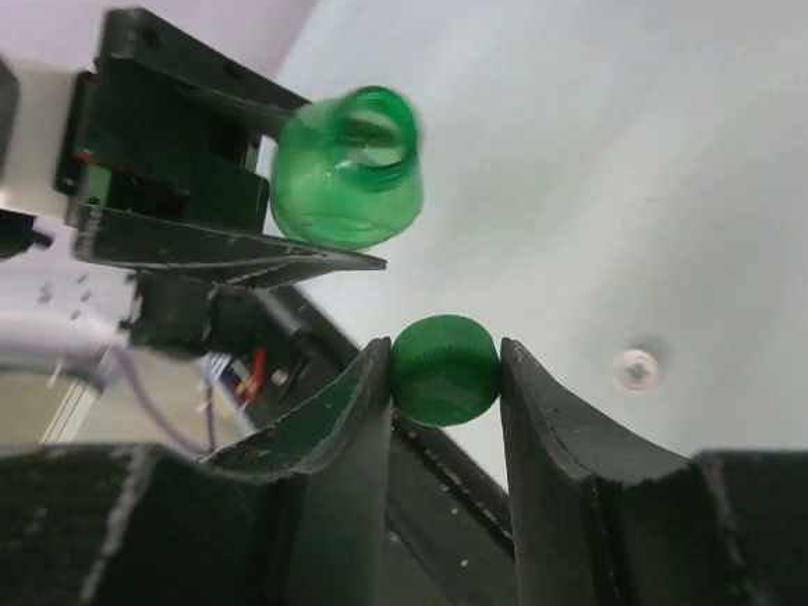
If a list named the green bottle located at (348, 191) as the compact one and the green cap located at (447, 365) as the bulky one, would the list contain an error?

yes

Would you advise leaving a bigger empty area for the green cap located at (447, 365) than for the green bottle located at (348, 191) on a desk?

no

